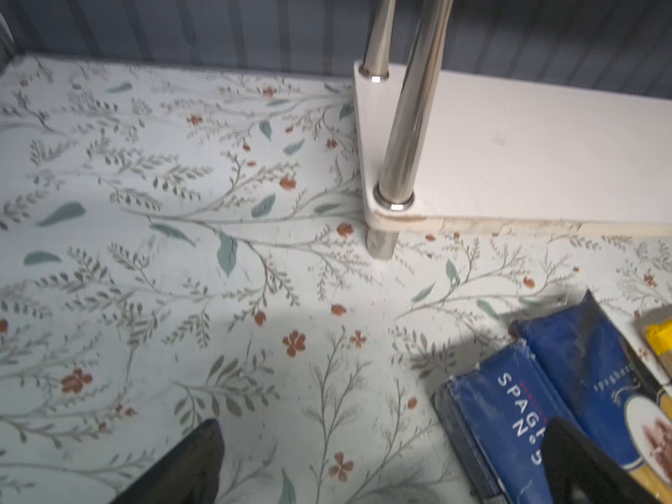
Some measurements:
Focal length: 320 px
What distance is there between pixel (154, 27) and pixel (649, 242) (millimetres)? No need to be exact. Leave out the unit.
620
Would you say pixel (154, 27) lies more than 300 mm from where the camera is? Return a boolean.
True
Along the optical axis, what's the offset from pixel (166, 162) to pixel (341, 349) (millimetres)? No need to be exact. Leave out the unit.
-92
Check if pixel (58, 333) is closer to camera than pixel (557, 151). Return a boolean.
True
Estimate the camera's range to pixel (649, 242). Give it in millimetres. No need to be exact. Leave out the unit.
310
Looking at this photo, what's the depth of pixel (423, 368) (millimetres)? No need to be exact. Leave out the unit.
231
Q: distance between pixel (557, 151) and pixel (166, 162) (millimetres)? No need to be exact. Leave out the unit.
366
